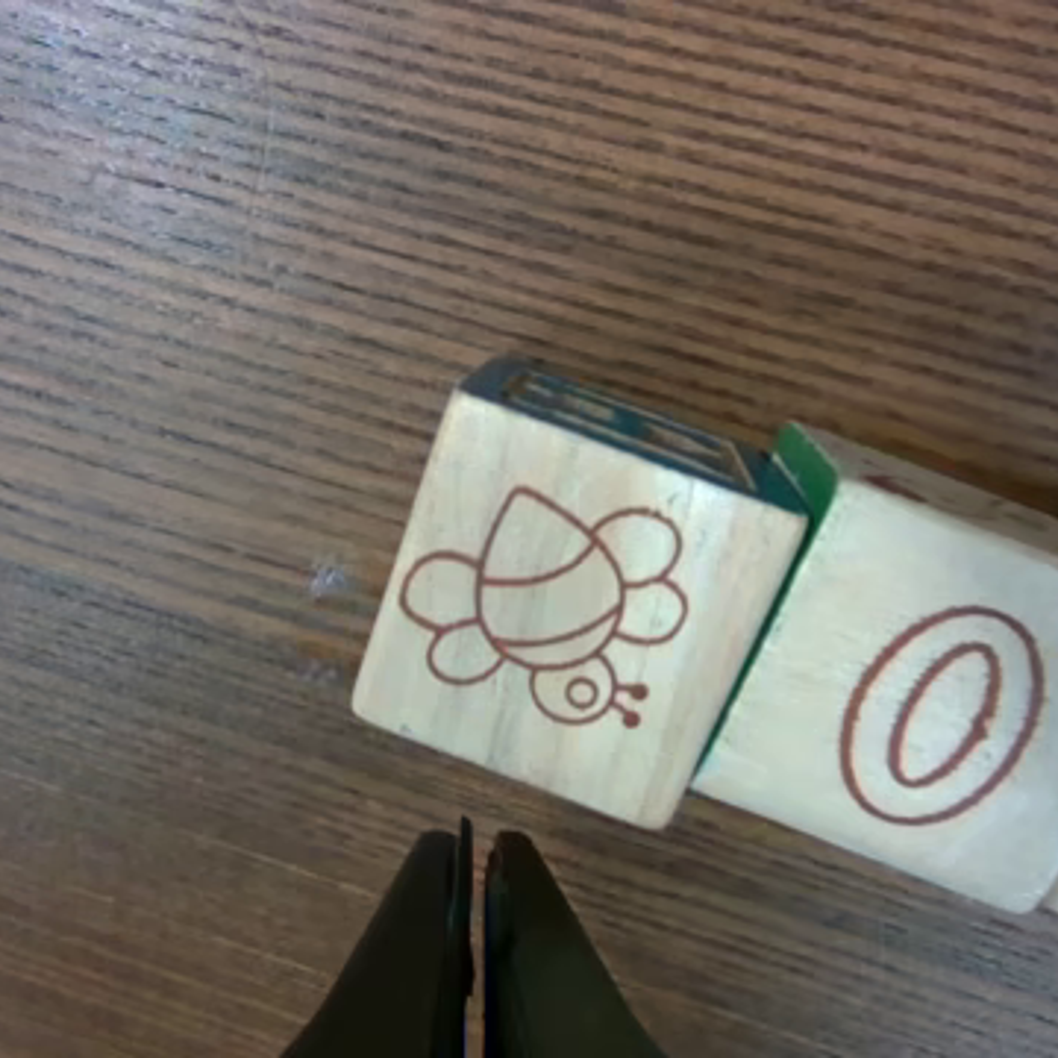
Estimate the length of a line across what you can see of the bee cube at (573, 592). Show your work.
Real size ~ 2.9 cm
Opposite edges: (407, 527), (741, 658)
Size in pixels = sqrt((741 - 407)**2 + (658 - 527)**2) = 359 px
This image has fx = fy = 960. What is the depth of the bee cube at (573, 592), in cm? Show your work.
Distance from the camera = focal length * real size / size in pixels = 960 * 2.9 / 359 = 7.8 cm
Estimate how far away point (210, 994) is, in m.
0.133
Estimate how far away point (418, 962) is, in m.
0.066
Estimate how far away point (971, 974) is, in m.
0.114
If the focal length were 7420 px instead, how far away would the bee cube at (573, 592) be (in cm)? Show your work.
Distance from the camera = focal length * real size / size in pixels = 7420 * 2.9 / 359 = 59.9 cm
